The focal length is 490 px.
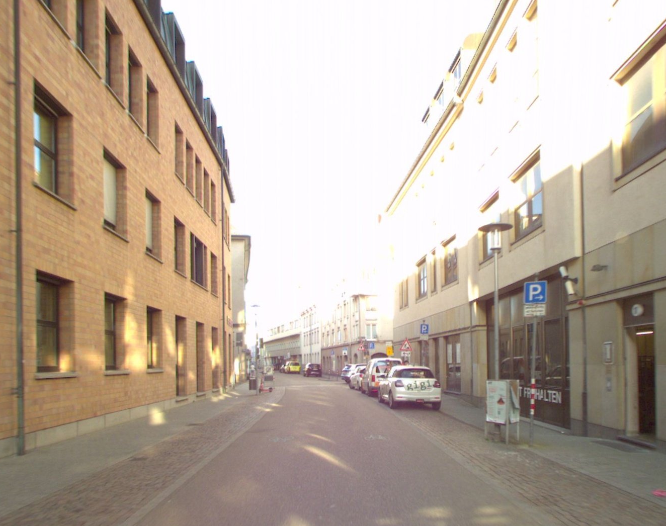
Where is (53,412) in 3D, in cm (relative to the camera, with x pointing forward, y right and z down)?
(970, -581, 305)

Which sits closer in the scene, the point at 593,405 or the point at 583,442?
the point at 583,442

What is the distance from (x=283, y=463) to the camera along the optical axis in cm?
698

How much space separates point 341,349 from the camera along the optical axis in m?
49.3

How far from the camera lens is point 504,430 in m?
11.0

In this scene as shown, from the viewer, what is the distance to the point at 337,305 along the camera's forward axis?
56559mm

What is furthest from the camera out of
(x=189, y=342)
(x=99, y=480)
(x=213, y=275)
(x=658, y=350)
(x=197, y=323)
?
(x=213, y=275)

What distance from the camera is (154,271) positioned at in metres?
16.5

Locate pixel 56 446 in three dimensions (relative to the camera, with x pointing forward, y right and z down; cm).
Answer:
(918, -551, 358)

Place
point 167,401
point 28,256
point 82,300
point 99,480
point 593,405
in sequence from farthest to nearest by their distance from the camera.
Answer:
point 167,401 > point 82,300 > point 593,405 > point 28,256 > point 99,480

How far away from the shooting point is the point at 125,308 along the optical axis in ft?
46.1

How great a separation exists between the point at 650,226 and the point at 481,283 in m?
9.21

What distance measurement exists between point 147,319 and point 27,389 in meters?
6.62

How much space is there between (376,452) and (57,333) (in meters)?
7.71

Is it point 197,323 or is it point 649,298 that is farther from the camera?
point 197,323

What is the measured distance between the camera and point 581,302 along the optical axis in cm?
1095

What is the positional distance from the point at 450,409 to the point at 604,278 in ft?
25.4

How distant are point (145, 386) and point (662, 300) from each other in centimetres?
1357

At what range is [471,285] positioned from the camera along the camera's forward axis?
19291 millimetres

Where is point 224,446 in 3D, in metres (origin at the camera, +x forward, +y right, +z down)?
(9.04, -2.14, 3.52)

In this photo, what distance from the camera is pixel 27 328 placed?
9200 millimetres

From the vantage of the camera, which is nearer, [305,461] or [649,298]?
[305,461]

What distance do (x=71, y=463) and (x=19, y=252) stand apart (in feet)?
12.7
